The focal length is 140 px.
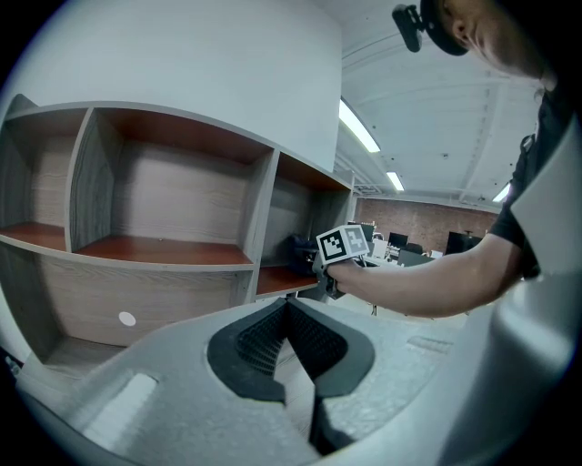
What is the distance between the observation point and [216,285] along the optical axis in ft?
1.063

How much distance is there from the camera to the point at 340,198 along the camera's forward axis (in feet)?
1.298

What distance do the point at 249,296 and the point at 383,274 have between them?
0.261 meters

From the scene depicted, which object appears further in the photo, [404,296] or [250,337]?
[404,296]

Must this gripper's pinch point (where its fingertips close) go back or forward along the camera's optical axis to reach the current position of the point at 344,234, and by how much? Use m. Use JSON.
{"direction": "forward", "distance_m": 0.148}

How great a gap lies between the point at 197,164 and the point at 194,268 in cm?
22.3

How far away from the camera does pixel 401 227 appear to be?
4.229 meters

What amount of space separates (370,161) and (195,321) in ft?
13.049

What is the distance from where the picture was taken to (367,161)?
9.815ft

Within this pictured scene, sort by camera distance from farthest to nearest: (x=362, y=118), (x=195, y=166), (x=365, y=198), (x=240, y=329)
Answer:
(x=365, y=198) > (x=362, y=118) > (x=195, y=166) > (x=240, y=329)

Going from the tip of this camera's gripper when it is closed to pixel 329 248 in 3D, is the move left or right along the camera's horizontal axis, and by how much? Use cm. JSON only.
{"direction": "right", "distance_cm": 7.6}

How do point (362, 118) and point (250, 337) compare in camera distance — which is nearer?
point (250, 337)

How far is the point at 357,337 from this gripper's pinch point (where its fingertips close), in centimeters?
6.0

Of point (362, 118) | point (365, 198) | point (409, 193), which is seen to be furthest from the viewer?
point (365, 198)

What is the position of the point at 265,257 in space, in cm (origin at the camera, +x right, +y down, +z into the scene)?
(-7.0, 8.1, 40.6)

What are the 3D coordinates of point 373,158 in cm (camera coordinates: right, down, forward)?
(185.1, -157.8, 256.2)

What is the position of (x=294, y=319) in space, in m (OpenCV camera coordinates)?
(0.004, 0.068, 0.094)

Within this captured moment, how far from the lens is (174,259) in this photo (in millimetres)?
172

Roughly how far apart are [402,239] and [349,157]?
3.240 m

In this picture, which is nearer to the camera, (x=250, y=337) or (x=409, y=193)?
(x=250, y=337)

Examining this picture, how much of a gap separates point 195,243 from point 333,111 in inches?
28.10

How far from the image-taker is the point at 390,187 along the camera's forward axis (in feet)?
13.226

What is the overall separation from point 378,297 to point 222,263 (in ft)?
0.953

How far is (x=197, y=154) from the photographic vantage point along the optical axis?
0.809 ft

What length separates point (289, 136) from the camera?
0.381 metres

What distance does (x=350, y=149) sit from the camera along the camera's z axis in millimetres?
2712

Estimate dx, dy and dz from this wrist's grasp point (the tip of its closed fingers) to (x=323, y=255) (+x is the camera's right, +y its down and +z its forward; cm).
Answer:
(6.5, 0.0, 17.8)
